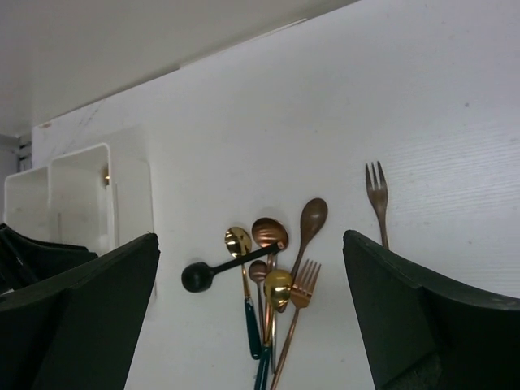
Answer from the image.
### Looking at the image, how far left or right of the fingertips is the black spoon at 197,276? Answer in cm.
Left by 8.8 centimetres

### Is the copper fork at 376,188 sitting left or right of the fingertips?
Right

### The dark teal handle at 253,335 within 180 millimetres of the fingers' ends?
No

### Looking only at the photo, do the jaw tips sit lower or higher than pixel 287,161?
Lower

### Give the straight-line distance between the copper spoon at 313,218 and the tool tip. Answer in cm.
Roughly 27.5 centimetres

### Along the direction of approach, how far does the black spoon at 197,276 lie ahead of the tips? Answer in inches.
Roughly 5.2 inches

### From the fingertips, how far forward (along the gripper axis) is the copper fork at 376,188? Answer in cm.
Roughly 17.7 centimetres

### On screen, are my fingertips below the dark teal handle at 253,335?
No

